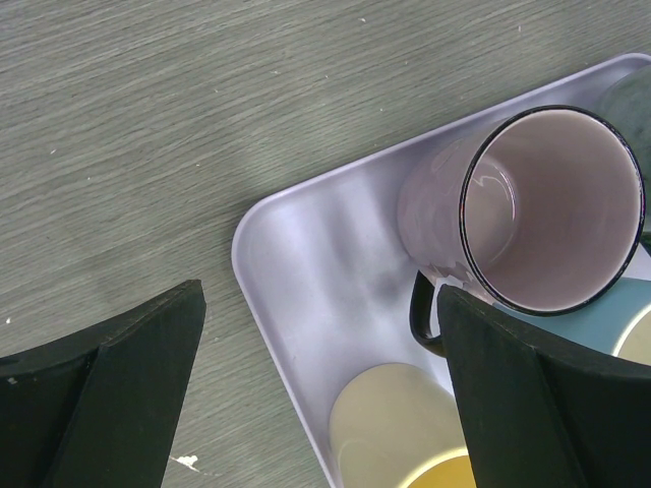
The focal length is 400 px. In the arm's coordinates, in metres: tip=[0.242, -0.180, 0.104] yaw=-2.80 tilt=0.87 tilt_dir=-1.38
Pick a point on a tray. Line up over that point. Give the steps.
Tray: pixel (321, 264)
Spot straight below the gripper: (294, 270)
Error right in the image ~ 0.016 m
Error up in the image ~ 0.004 m
Image right, in the arm's axes = (cos(yaw), sin(yaw)) = (cos(-2.80), sin(-2.80)) = (-0.942, -0.335)
Image up, in the arm's axes = (-sin(yaw), cos(yaw)) = (0.335, -0.942)
Move = error right * image right + error up * image up = 0.016 * (-0.942, -0.335) + 0.004 * (0.335, -0.942) = (-0.014, -0.009) m
Target = tip + move = (0.242, -0.180) + (-0.014, -0.009) = (0.228, -0.189) m
Length of the move = sqrt((-0.014)**2 + (-0.009)**2) = 0.017 m
Lined up already (within 0.02 m)? 0.017 < 0.02, so yes
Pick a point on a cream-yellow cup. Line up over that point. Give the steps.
Cream-yellow cup: pixel (397, 434)
Spot straight below the gripper: (294, 270)
Error right in the image ~ 0.040 m
Error up in the image ~ -0.068 m
Image right, in the arm's axes = (cos(yaw), sin(yaw)) = (cos(-2.80), sin(-2.80)) = (-0.942, -0.335)
Image up, in the arm's axes = (-sin(yaw), cos(yaw)) = (0.335, -0.942)
Move = error right * image right + error up * image up = 0.040 * (-0.942, -0.335) + (-0.068) * (0.335, -0.942) = (-0.060, 0.051) m
Target = tip + move = (0.242, -0.180) + (-0.060, 0.051) = (0.182, -0.129) m
Length of the move = sqrt((-0.060)**2 + 0.051**2) = 0.079 m
Lined up already (within 0.02 m)? 0.079 >= 0.02, so no
